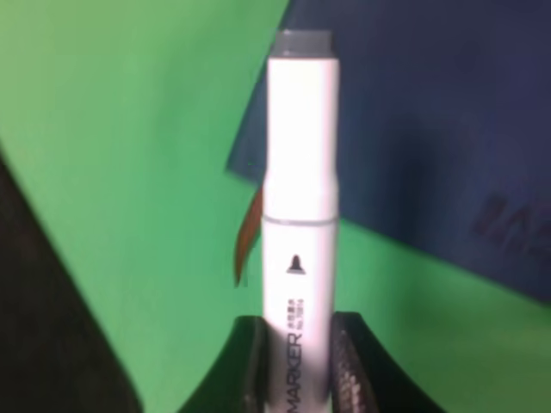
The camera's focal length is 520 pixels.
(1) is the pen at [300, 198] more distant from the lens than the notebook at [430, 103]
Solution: no
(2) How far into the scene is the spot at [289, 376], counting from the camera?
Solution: about 11.7cm
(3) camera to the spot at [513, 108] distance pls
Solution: about 20.8cm
